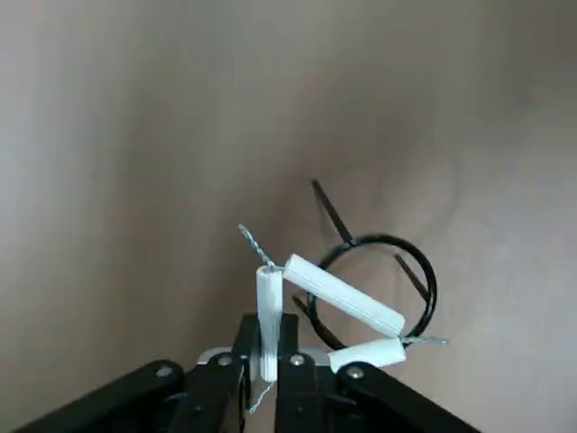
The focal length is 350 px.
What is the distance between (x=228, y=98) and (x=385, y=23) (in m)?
0.151

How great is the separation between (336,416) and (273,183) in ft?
0.795

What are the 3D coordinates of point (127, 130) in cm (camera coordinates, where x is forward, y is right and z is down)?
(30.4, -14.2, -8.0)

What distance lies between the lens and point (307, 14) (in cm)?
29.6

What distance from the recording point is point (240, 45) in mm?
297

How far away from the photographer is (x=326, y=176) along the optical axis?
32.5 cm

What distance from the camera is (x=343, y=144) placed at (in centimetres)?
32.1

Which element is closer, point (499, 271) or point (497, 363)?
point (499, 271)

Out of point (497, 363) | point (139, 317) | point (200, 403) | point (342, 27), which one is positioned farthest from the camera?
point (497, 363)

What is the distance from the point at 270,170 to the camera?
0.320 metres

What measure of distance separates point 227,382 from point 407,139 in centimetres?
28.6

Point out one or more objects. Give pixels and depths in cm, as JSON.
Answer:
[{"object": "white clay triangle", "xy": [312, 308], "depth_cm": 29.4}]

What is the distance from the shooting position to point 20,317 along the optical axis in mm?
332

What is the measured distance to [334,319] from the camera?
35.6 cm

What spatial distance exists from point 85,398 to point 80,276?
276 mm

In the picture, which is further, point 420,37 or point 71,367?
point 71,367

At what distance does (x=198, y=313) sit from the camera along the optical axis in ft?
1.129

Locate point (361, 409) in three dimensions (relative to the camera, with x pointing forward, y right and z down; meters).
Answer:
(0.097, 0.020, 0.053)
